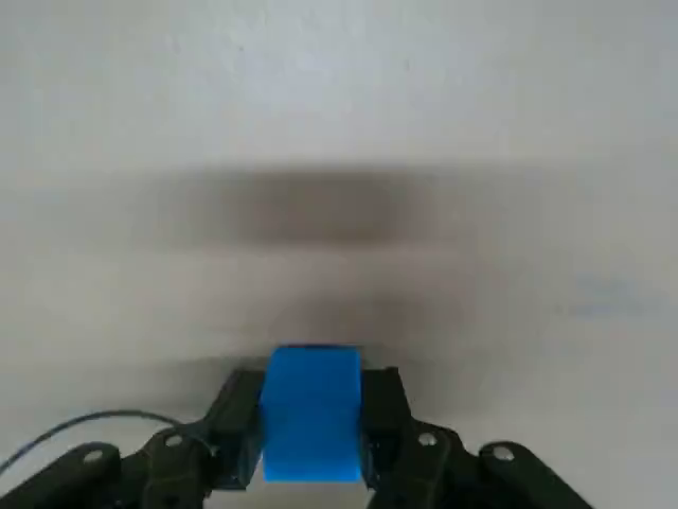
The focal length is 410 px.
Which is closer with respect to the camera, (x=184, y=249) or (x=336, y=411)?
(x=336, y=411)

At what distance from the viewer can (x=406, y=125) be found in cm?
14.9

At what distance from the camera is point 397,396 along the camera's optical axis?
129mm

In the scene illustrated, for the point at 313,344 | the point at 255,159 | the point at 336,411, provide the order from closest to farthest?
the point at 336,411 < the point at 255,159 < the point at 313,344

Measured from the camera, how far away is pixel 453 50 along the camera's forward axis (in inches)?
5.60

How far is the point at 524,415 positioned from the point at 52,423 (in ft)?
0.705

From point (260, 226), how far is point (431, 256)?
0.225 ft

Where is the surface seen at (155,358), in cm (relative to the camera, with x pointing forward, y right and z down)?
(17.5, -8.0, 4.3)

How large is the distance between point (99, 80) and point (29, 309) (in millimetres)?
97

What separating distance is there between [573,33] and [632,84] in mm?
29

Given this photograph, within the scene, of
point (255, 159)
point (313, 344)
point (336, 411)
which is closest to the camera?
point (336, 411)

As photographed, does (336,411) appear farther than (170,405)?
No

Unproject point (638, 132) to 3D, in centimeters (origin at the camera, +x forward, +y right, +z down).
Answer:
(15.1, 11.0, -4.7)

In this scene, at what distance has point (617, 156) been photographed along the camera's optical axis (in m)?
0.154

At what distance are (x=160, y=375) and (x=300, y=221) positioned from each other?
9.3 cm

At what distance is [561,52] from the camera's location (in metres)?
0.143

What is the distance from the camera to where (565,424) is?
7.43 inches

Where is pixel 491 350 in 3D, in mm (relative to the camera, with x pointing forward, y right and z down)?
(177, 64, 40)

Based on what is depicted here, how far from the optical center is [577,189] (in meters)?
0.157

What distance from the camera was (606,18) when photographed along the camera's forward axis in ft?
0.461

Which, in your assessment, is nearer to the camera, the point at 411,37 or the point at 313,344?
the point at 411,37

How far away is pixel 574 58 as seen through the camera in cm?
14.4

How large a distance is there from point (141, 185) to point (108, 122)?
2.4 cm
